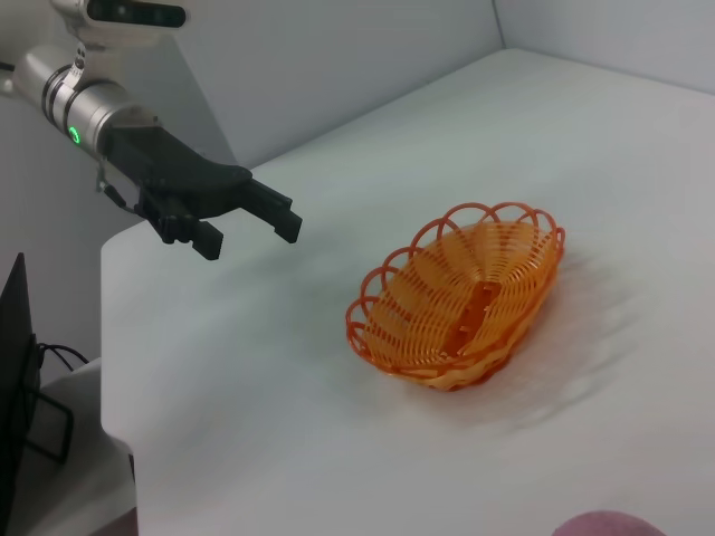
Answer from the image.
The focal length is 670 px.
Which one's further back, the spot at pixel (x=528, y=476) or the spot at pixel (x=72, y=405)?
spot at pixel (x=72, y=405)

What distance separates the spot at pixel (x=620, y=334) from the camera, in cm? Just the number.
43.2

How far is the spot at pixel (x=570, y=106) from me, looking through this camera, in cm? Just the number.
74.0

Distance between the spot at pixel (x=570, y=106) and the spot at pixel (x=297, y=170) please
Answer in cm. Just the number.
34.5

The spot at pixel (x=45, y=325) from the spot at pixel (x=528, y=476), distance, in cm? Just the number.
117.2

